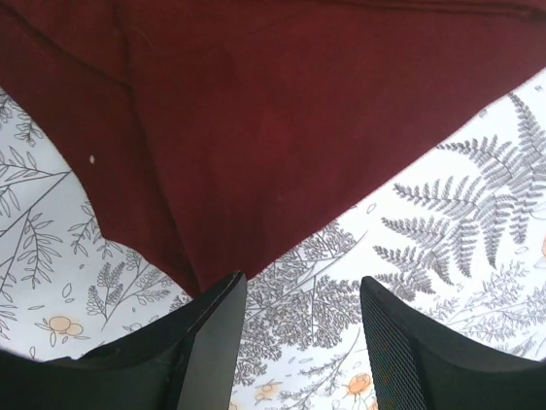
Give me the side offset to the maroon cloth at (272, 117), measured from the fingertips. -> 0.012 metres to the left.
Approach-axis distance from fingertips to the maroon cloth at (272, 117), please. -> About 0.064 metres.
